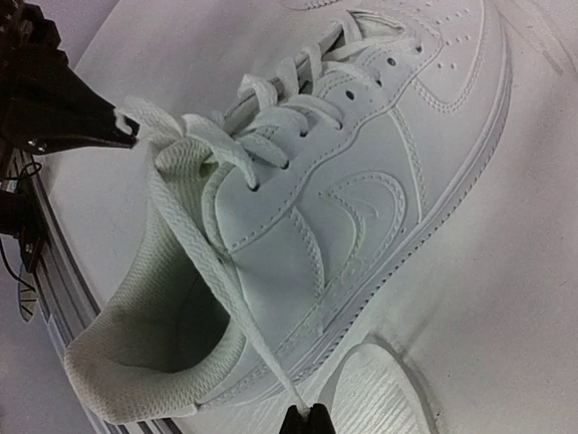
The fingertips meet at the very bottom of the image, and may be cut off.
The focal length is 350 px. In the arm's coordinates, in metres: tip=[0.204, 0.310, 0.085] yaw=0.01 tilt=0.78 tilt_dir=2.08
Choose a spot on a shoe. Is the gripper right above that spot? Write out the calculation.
Shoe: at (292, 200)
Spot straight below the gripper: (386, 368)
Offset right in the image ≈ -0.004 m
Offset up in the image ≈ 0.064 m
Image right, in the arm's axes = (cos(yaw), sin(yaw)) = (cos(0.01), sin(0.01)) = (1.000, 0.010)
Image up, in the arm's axes = (-sin(yaw), cos(yaw)) = (-0.010, 1.000)
Move = offset right × image right + offset up × image up = -0.004 × (1.000, 0.010) + 0.064 × (-0.010, 1.000) = (-0.005, 0.064) m
Target = tip + move = (0.204, 0.310) + (-0.005, 0.064) = (0.199, 0.374) m
Distance to move = √((-0.005)² + 0.064²) = 0.064 m
Lined up (within 0.02 m)? 0.064 ≥ 0.02, so no
